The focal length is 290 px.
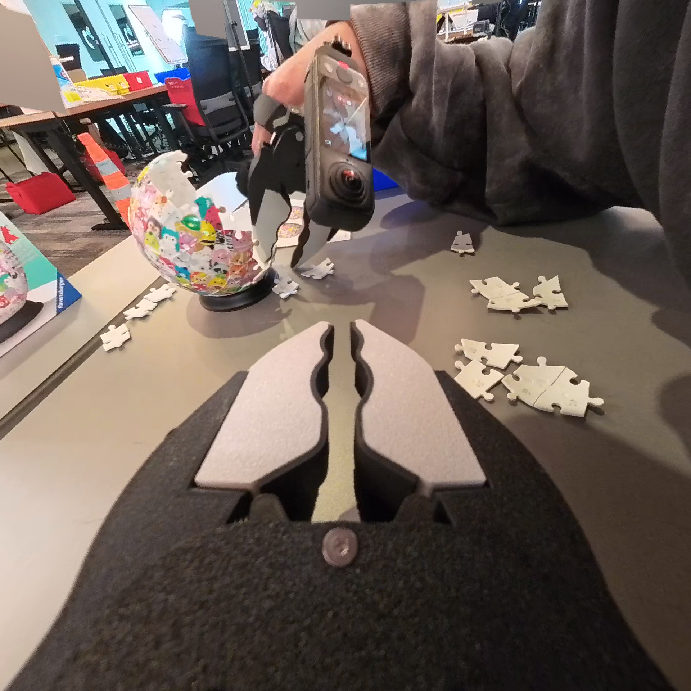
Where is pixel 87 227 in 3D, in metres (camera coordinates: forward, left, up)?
(2.536, 2.256, 1.031)

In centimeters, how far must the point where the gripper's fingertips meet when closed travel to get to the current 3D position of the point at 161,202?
19.0

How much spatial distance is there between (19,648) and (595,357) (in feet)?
1.200

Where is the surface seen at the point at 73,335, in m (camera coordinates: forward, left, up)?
(0.314, 0.295, 0.011)

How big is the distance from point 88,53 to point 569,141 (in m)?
6.566

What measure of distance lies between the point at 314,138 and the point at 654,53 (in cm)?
21.0

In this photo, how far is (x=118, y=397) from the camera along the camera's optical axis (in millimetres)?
242

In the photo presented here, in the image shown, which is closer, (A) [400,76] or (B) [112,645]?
(B) [112,645]

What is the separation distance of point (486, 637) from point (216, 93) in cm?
323.2

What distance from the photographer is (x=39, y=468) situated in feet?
0.677

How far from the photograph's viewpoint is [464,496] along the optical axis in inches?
2.38

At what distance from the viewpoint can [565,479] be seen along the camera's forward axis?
0.511 feet

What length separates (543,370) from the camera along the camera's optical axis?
0.659 feet

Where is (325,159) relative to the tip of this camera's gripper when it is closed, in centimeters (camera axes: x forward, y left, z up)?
(3.5, 1.1, 10.5)

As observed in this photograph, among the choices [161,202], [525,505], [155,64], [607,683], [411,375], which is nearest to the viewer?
[607,683]

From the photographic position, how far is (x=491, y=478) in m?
0.064

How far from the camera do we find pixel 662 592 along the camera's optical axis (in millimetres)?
122

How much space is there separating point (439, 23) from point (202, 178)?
232.3 cm

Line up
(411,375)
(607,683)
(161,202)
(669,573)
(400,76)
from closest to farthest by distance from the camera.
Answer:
(607,683), (411,375), (669,573), (161,202), (400,76)

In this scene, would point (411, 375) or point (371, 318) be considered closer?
point (411, 375)

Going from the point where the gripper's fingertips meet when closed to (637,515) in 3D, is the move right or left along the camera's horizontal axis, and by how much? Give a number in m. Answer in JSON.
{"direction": "right", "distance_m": 0.143}

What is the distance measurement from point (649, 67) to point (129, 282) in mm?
518

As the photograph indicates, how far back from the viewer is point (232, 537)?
50 millimetres

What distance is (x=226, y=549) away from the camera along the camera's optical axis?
49 millimetres

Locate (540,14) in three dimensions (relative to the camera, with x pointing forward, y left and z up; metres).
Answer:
(0.240, -0.161, 0.274)

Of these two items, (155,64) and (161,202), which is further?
(155,64)

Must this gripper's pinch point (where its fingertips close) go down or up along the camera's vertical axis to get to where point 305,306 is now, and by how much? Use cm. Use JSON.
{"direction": "up", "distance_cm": 3.0}
